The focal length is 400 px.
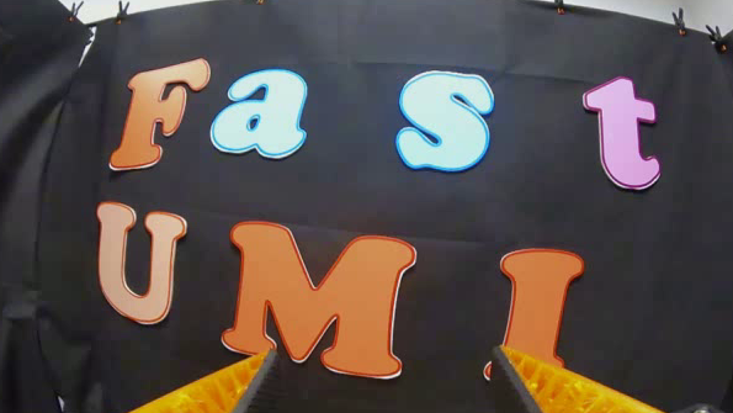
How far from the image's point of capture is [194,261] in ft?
2.452

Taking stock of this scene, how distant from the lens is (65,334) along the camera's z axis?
85.5cm

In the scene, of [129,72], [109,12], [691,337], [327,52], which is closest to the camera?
[691,337]

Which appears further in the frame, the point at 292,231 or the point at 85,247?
the point at 85,247

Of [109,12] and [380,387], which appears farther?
[109,12]

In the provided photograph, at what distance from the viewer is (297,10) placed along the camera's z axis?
86.9 cm

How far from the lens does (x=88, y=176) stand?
907mm

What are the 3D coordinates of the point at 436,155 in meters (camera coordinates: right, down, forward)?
(0.125, -0.103, 0.706)

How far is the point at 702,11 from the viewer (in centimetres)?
115.3

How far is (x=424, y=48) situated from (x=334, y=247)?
0.497 m

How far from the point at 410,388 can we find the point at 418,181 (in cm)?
42.0

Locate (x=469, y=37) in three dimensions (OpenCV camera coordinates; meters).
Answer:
(0.218, -0.413, 0.773)

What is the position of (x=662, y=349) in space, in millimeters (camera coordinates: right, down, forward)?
(551, 322, 568)

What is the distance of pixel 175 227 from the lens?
76.8 cm

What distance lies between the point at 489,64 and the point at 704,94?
542mm

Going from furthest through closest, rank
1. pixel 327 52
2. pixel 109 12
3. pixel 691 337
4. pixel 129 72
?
pixel 109 12
pixel 129 72
pixel 327 52
pixel 691 337

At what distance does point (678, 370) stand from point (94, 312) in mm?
1318

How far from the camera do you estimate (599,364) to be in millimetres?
585

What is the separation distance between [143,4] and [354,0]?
1.101m

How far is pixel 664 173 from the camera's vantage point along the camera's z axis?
2.099 feet

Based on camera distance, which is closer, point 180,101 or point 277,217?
point 277,217

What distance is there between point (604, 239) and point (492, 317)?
25.8cm

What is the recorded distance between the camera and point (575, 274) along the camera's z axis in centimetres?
62.6
